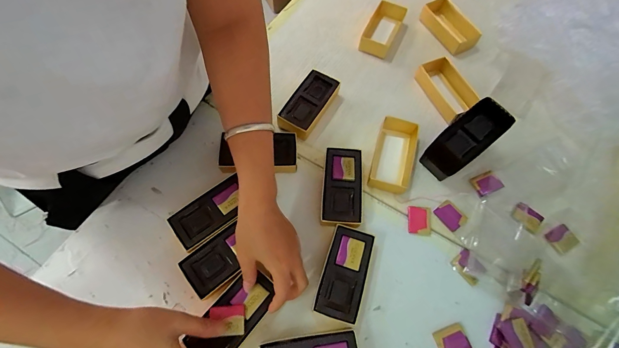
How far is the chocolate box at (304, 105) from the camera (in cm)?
48.0
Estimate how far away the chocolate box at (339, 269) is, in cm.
38.5
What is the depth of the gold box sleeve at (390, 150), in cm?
46.1
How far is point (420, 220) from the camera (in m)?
0.423
